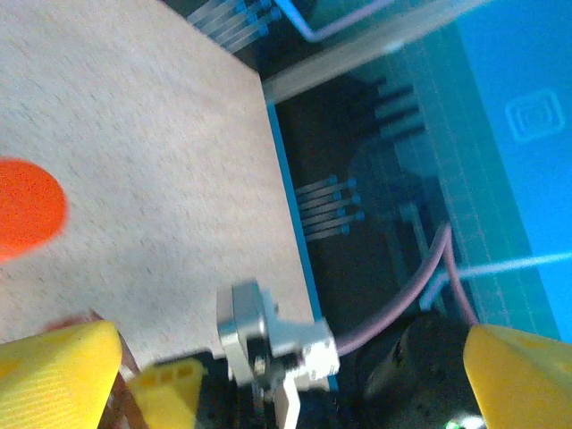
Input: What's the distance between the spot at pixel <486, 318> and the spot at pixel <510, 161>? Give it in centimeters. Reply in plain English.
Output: distance from the spot at pixel <486, 318> to the spot at pixel <510, 161> is roughly 28.5 cm
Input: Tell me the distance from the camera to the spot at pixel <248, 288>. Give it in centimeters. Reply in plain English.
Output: The distance between the lens and the spot at pixel <248, 288> is 19.3 cm.
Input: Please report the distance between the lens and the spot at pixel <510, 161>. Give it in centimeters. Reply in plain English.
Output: The spot at pixel <510, 161> is at a depth of 61.6 cm.
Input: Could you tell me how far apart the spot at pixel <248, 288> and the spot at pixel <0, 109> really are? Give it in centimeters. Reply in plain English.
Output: The vector from the spot at pixel <248, 288> to the spot at pixel <0, 109> has a length of 27.4 cm.
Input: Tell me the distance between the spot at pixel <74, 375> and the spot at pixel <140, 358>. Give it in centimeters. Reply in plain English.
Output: Measured in 3D, the distance from the spot at pixel <74, 375> to the spot at pixel <140, 358> is 30.3 cm.
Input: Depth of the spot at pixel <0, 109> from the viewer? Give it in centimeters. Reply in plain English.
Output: From where the picture was taken, the spot at pixel <0, 109> is about 29.1 cm away.
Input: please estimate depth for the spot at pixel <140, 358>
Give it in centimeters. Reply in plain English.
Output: The distance between the lens and the spot at pixel <140, 358> is 34.2 cm.
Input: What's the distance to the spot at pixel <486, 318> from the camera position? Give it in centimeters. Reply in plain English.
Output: The distance between the lens and the spot at pixel <486, 318> is 61.8 cm.
